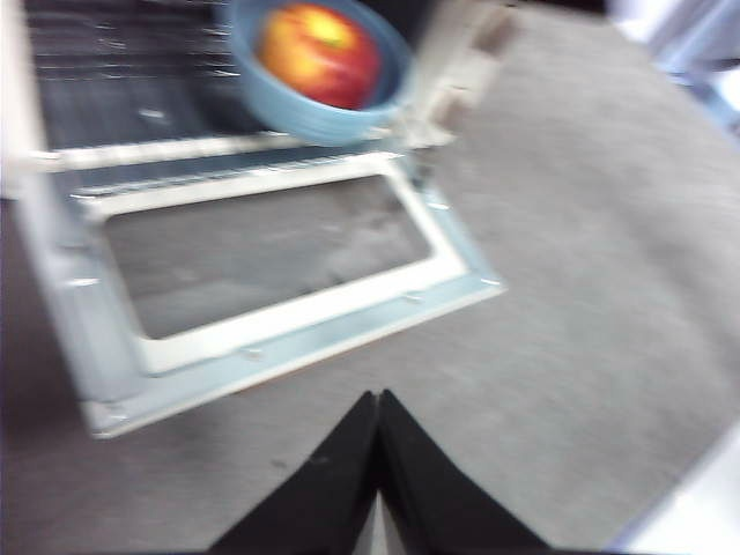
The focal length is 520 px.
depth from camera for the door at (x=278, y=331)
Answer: I'd estimate 12.7 in.
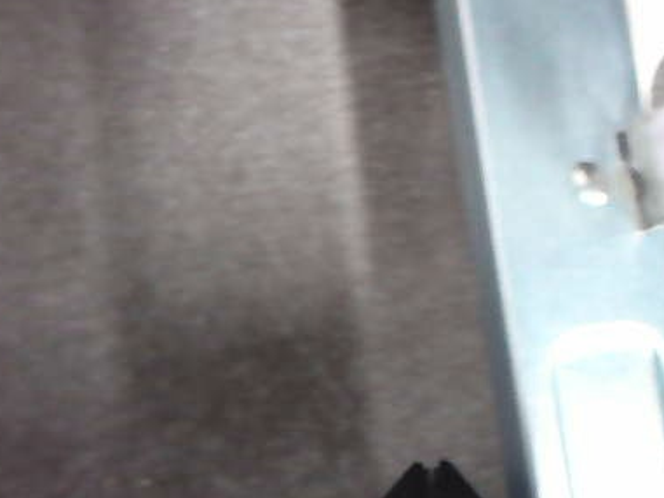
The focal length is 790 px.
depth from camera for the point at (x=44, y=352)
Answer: I'd estimate 4.9 in.
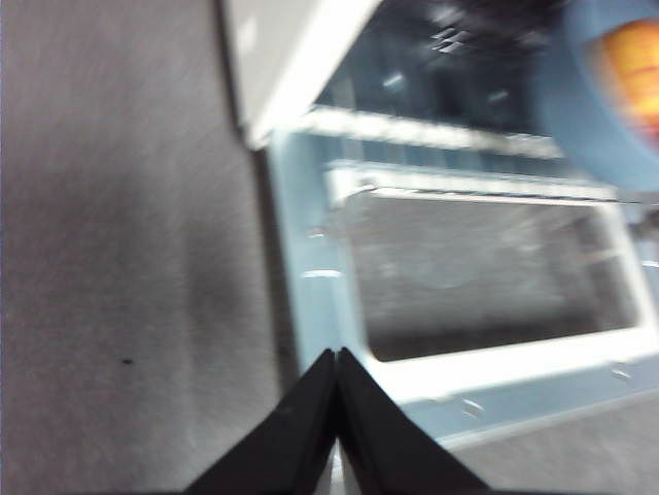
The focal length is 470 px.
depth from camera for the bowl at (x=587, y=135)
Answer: I'd estimate 10.8 in.
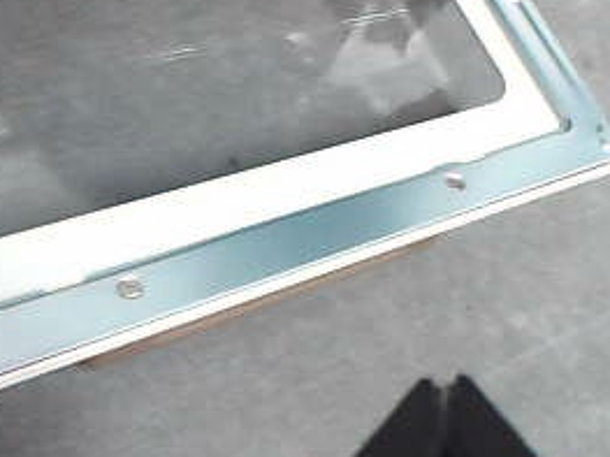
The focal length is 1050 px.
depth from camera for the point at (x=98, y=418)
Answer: I'd estimate 13.3 in.
